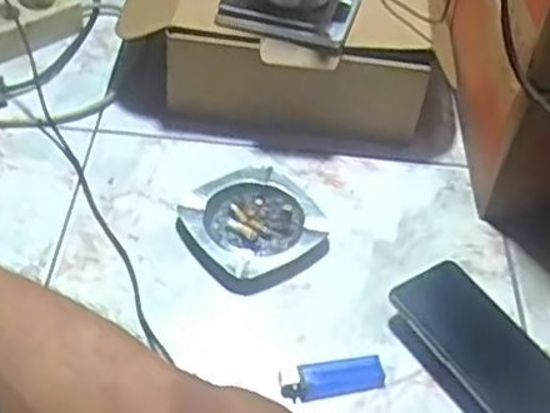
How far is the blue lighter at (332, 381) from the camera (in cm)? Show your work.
Edge pixels: (280, 387), (383, 369)
True size ≈ 8.1 cm
Size in pixels = sqrt((383 - 280)^2 + (387 - 369)^2) = 105 px
Focal length ≈ 820 px
Depth = focal length * true size / size in pixels = 820 * 8.1 / 105 = 63.3 cm
